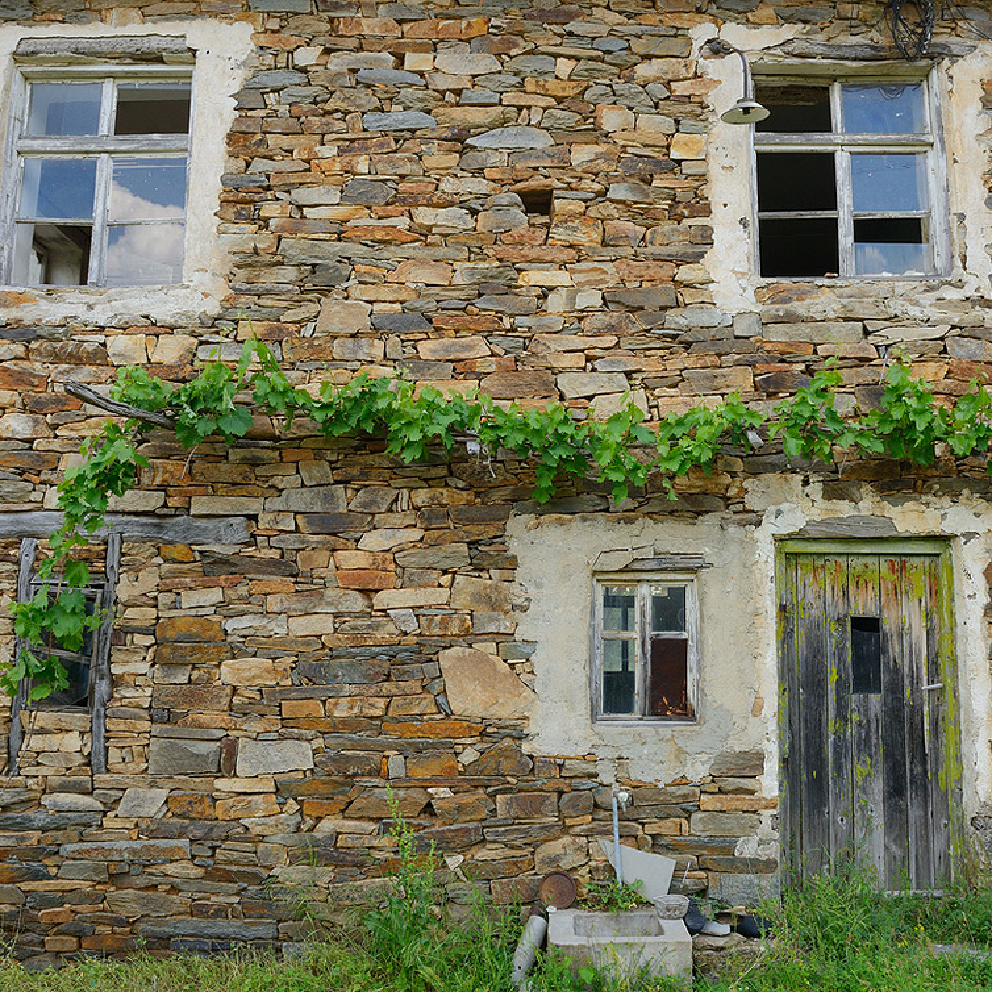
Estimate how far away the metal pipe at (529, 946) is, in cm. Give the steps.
Edges: (541, 915), (512, 985)
True size ≈ 32.4 cm
Size in pixels = √((541 − 512)² + (985 − 915)²) = 76 px
Focal length ≈ 960 px
Depth = focal length × true size / size in pixels = 960 × 32.4 / 76 = 409.3 cm
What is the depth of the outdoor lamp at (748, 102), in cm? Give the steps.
Edges: (743, 52), (730, 124)
True size ≈ 35.5 cm
Size in pixels = √((743 − 730)² + (124 − 52)²) = 73 px
Depth = focal length × true size / size in pixels = 960 × 35.5 / 73 = 466.8 cm
